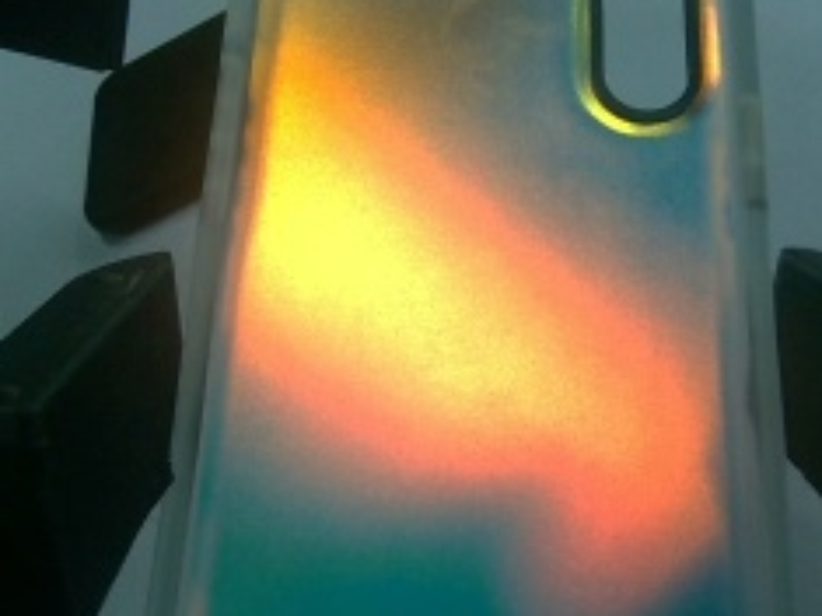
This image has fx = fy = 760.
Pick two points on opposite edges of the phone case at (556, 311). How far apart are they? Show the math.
True size ≈ 6.6 cm
Endpoints: (190, 311), (764, 311)
Apparent size = 764 - 190 = 574 px
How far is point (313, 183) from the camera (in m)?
0.09
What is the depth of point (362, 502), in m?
0.08
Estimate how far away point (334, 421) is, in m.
0.08
